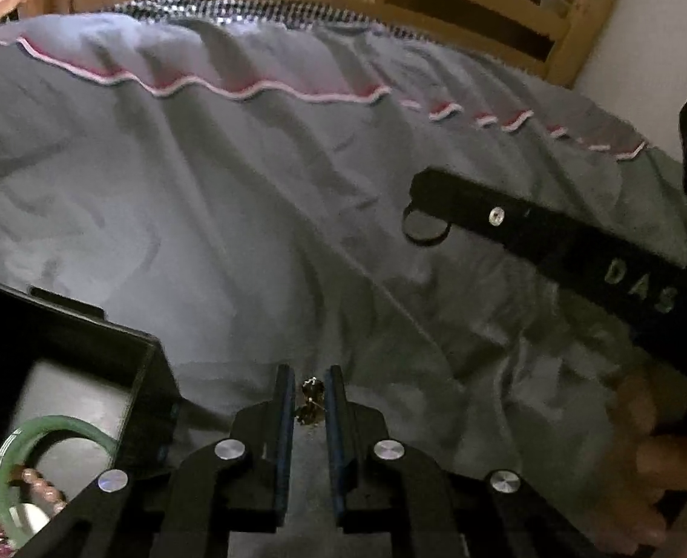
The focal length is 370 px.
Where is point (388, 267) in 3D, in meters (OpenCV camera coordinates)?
(0.028, -0.007, 0.229)

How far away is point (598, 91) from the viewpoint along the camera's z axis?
2.357ft

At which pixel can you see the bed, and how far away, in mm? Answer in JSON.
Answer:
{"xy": [224, 161], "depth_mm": 230}

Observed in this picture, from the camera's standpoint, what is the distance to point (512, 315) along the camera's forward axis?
24.1cm

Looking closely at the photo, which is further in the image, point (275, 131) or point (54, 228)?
point (275, 131)

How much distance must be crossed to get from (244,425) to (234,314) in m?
0.106

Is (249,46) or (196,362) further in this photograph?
(249,46)

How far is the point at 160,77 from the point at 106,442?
30.7cm

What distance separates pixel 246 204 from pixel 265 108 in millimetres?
112

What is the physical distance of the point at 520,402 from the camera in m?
0.199

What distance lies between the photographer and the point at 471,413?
0.195 m

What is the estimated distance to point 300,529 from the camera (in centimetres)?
13.9

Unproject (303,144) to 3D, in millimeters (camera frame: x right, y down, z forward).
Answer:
(-28, -98, 261)

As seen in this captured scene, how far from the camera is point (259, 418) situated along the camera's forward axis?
89mm

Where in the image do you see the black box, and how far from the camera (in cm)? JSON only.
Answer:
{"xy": [12, 373], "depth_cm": 13.2}

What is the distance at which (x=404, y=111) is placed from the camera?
316 millimetres

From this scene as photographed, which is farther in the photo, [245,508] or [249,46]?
[249,46]

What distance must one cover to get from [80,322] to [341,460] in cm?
10.0

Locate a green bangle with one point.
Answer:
[42, 433]

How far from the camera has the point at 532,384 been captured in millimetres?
209
